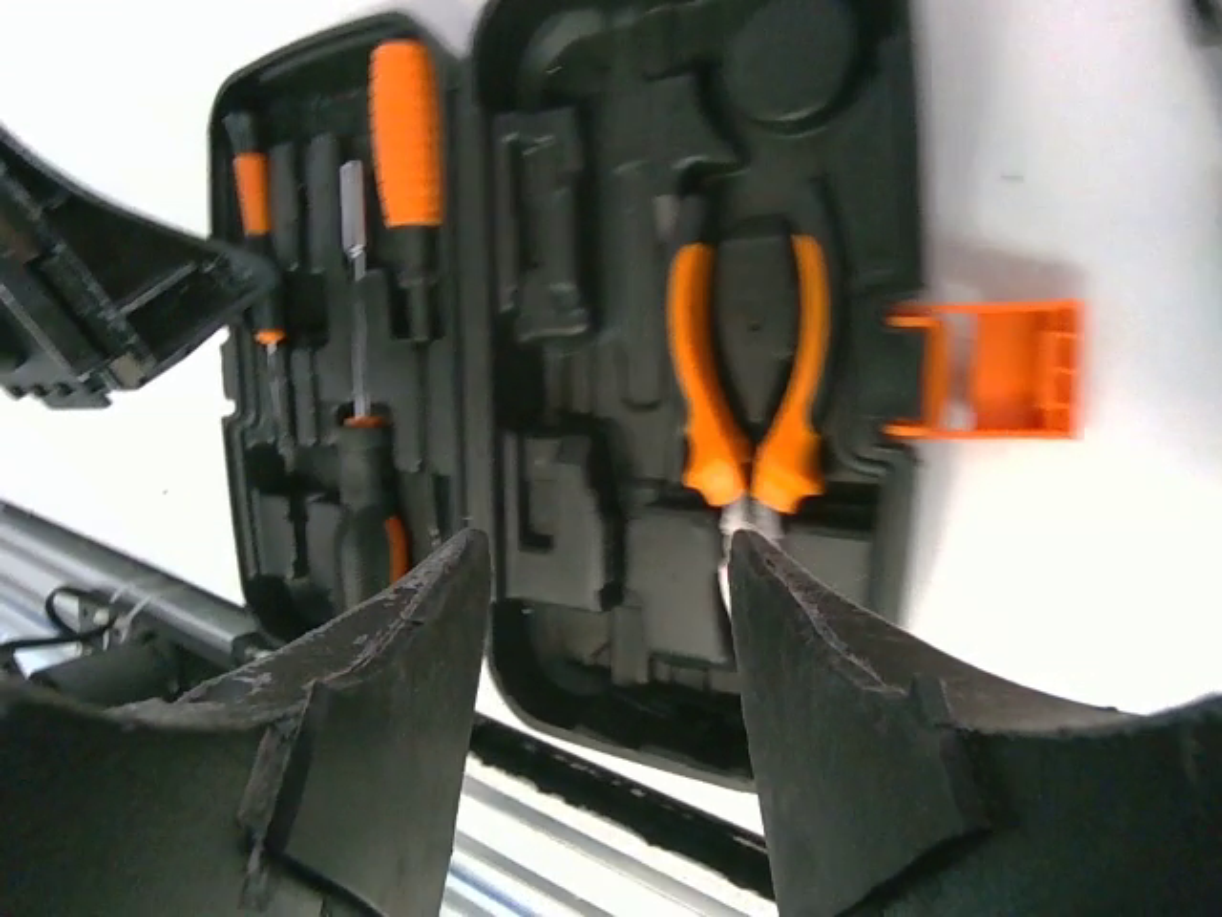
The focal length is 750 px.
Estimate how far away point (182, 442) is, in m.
0.415
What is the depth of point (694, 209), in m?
0.222
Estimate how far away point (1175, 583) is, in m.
0.191
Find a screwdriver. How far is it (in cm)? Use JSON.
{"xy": [371, 539], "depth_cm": 30.5}
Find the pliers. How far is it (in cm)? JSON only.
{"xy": [787, 476], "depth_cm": 21.4}
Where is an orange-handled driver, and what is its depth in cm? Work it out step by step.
Position in the image: (405, 109)
Edges: (400, 40), (420, 343)
Apparent span = √((420 - 400)² + (343 - 40)²) = 304 px
Physical span ≈ 10.7 cm
Distance from the camera = focal length × physical span / apparent span = 750 × 10.7 / 304 = 26.4 cm
